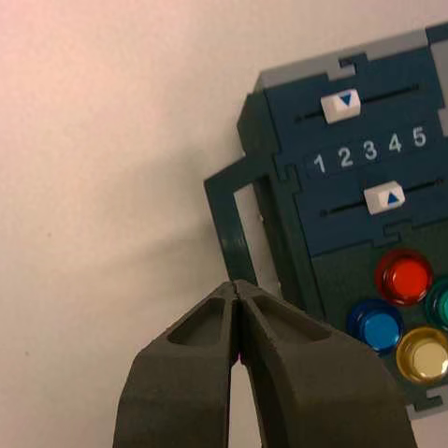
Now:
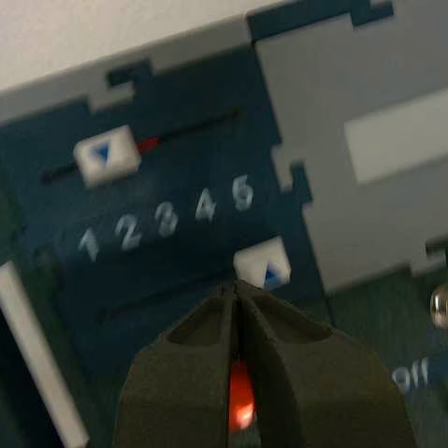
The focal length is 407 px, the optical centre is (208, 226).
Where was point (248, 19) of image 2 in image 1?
[426, 30]
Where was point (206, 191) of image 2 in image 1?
[395, 135]
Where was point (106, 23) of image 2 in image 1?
[290, 47]
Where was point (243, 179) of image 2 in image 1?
[419, 129]
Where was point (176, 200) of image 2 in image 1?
[376, 139]
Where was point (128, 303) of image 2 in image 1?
[341, 206]
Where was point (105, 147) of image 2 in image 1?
[347, 96]
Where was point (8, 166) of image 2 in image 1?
[275, 111]
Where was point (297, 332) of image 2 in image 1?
on the gripper
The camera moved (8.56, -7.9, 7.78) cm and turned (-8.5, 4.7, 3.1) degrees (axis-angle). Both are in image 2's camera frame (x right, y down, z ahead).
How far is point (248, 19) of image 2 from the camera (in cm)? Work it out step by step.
In image 1: (426, 30)
Lens distortion: small
With the camera's turn undone = (426, 30) rotated by (8.5, -4.7, -3.1) degrees = (389, -52)
Shift in x = 389 - 248 = 141 px
Pixels from centre = 389 - 208 = 181 px
Depth = (focal length * move right - pixels from centre * move ahead) / shift = (407 * 8.56 - 181 * 7.78) / 141 = (3483.92 - 1408.18) / 141 = 2075.74 / 141 = 14.7 cm
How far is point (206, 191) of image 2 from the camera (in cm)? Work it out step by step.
In image 1: (395, 135)
Lens distortion: small
With the camera's turn undone = (395, 135) rotated by (8.5, -4.7, -3.1) degrees = (357, 64)
Shift in x = 357 - 206 = 151 px
Pixels from centre = 357 - 208 = 149 px
Depth = (focal length * move right - pixels from centre * move ahead) / shift = (407 * 8.56 - 149 * 7.78) / 151 = (3483.92 - 1159.22) / 151 = 2324.7 / 151 = 15.4 cm
